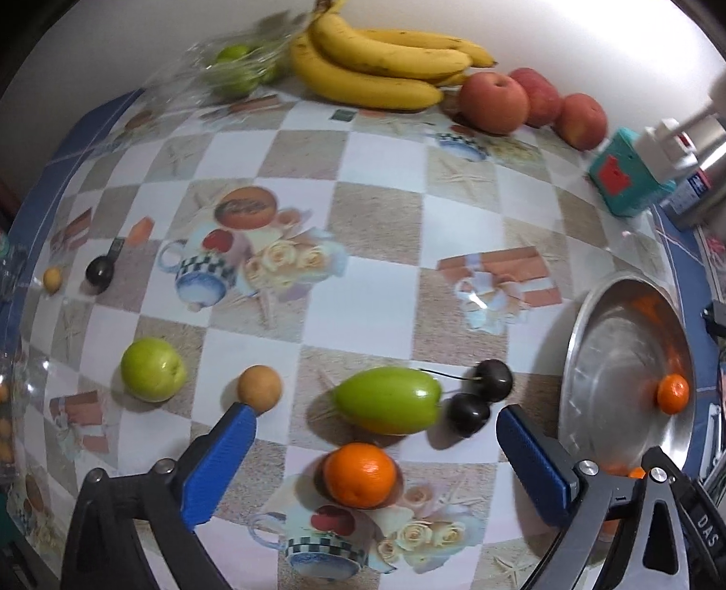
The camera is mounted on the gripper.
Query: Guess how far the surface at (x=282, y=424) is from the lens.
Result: 0.153 m
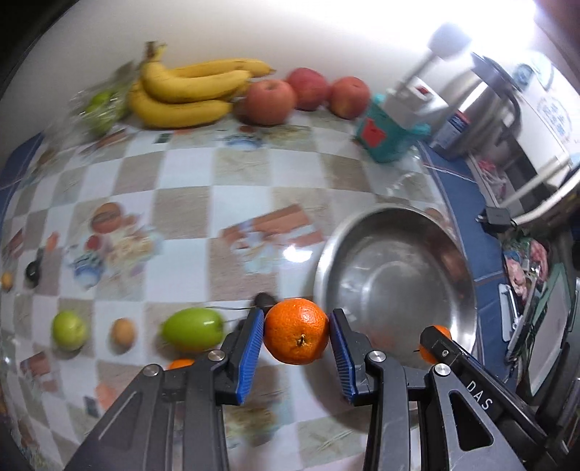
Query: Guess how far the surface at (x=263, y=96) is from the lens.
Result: 0.231 m
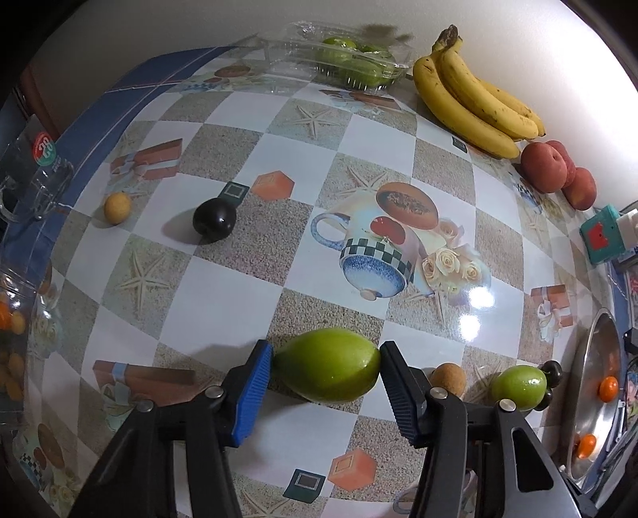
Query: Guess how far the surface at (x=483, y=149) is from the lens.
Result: 0.219 m
